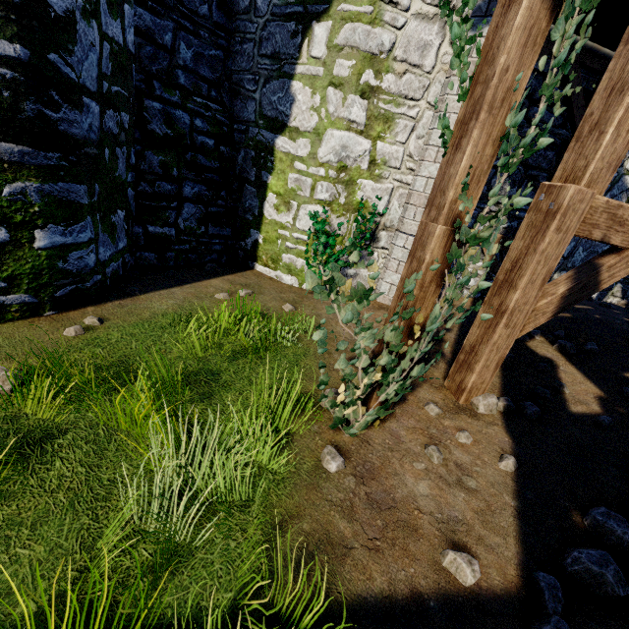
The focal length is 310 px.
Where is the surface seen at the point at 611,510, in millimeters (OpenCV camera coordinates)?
(2607, 1719, 2758)

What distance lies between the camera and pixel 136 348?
3.52 metres

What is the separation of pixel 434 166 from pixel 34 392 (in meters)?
6.06

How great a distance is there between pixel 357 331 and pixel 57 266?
3598 millimetres

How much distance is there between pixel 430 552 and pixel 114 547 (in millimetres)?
2051

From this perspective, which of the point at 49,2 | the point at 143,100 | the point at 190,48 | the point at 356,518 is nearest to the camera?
the point at 356,518

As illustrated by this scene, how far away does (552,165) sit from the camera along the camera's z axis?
6141mm

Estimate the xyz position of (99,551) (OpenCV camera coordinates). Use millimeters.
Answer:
(-1230, 1359, 1801)

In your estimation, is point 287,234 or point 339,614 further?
point 287,234

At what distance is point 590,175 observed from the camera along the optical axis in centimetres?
289

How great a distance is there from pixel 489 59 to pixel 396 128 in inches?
140

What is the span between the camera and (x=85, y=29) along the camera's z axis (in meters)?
3.26

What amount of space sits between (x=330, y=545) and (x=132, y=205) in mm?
5532

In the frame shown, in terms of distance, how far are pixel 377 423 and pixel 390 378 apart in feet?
2.10

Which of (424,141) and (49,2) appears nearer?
(49,2)

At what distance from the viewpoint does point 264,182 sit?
6.33m

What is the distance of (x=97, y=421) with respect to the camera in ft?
8.45

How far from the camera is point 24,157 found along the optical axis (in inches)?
118

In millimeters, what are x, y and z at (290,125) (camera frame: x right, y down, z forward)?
(-438, -3440, 5719)

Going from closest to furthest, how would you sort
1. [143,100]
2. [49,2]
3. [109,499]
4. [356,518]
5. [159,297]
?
[109,499], [356,518], [49,2], [159,297], [143,100]

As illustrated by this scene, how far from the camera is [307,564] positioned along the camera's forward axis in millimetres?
1980

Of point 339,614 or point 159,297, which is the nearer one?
point 339,614

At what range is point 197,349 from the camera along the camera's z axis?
3.63 metres
